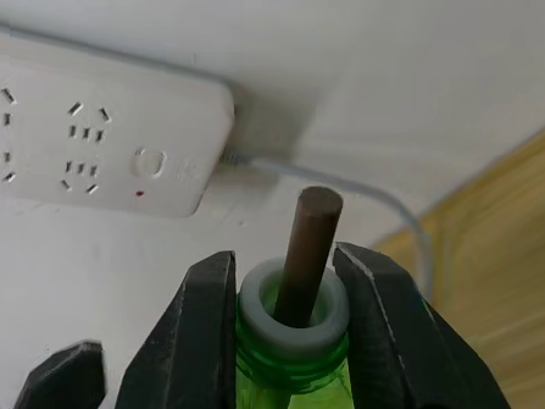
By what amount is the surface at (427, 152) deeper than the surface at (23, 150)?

Approx. 9 centimeters.

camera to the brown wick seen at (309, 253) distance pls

Approx. 8 centimeters.

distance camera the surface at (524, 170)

Approx. 33 centimeters.

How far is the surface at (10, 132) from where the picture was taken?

Approx. 22 centimeters.

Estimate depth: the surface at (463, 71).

Approx. 27 centimeters.

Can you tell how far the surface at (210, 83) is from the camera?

Approx. 24 centimeters.

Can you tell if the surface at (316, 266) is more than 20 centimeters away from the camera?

No.

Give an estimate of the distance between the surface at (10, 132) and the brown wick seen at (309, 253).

Approx. 20 centimeters.

